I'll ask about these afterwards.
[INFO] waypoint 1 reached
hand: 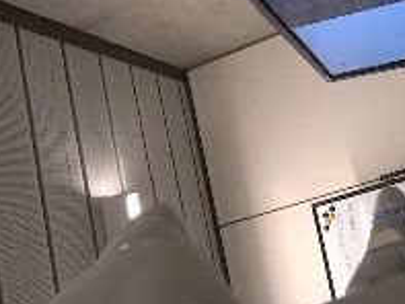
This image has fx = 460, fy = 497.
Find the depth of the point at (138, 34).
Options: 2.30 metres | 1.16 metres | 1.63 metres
2.30 metres
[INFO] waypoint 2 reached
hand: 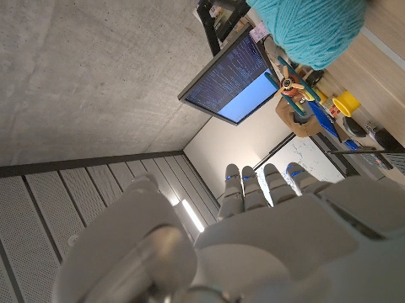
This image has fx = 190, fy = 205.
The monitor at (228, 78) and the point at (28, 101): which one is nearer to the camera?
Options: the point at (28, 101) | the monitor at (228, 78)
the monitor at (228, 78)
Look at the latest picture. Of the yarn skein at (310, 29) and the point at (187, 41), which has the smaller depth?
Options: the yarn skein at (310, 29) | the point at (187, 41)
the yarn skein at (310, 29)
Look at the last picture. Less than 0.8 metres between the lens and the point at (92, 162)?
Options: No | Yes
No
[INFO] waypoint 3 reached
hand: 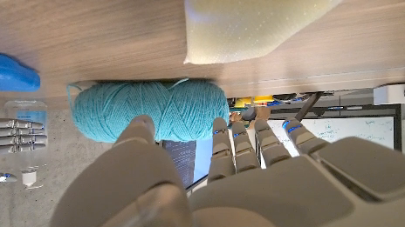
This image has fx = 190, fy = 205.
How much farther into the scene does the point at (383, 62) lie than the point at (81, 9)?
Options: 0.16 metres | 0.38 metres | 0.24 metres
0.16 metres
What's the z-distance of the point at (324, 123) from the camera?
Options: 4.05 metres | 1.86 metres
1.86 metres
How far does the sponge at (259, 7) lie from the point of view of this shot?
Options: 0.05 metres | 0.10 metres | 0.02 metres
0.10 metres
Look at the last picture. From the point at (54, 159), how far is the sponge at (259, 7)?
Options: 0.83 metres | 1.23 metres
1.23 metres
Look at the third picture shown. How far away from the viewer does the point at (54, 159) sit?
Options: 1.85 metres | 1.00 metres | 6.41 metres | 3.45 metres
1.00 metres
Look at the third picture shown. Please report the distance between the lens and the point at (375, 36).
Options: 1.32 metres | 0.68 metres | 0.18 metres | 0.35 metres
0.18 metres
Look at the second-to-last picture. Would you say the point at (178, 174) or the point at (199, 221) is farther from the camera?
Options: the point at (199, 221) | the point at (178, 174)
the point at (178, 174)
